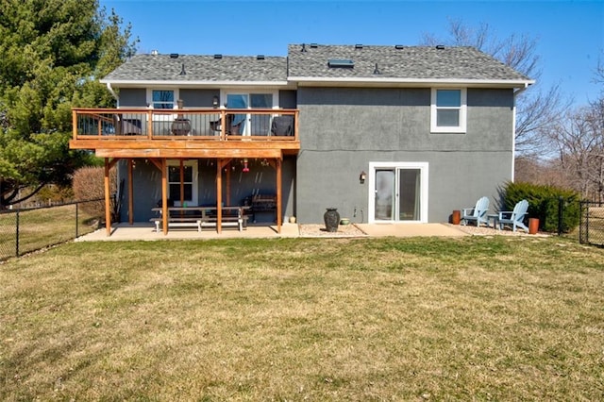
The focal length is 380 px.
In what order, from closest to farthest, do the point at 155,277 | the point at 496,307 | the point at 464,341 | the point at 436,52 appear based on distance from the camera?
the point at 464,341 → the point at 496,307 → the point at 155,277 → the point at 436,52

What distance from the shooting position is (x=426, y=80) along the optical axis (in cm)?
1266

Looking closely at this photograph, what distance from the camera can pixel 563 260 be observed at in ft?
26.0

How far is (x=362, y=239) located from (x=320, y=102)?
5.28 meters

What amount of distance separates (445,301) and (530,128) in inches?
926

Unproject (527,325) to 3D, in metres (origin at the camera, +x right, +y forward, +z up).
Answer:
(2.67, 4.50, -1.47)

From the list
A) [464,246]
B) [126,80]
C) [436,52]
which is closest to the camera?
[464,246]

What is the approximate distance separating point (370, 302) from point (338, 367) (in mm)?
1925

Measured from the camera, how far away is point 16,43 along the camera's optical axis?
17250 mm

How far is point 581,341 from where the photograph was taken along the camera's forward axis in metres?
4.06

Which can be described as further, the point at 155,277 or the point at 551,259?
the point at 551,259

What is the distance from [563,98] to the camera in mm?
24031

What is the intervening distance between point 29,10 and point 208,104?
37.2 feet

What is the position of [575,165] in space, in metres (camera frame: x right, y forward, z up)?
(18.27, 25.31, 2.37)

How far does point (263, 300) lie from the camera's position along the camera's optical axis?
5418 millimetres

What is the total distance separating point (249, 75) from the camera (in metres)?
13.7

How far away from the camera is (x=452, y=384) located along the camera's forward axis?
3.22 m

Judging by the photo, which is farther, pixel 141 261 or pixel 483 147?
pixel 483 147

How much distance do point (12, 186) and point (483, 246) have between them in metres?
21.2

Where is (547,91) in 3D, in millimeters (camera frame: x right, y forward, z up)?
(15639, 24078, 6994)

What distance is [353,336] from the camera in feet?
13.7

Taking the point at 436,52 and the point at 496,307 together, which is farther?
the point at 436,52

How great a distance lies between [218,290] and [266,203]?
775cm
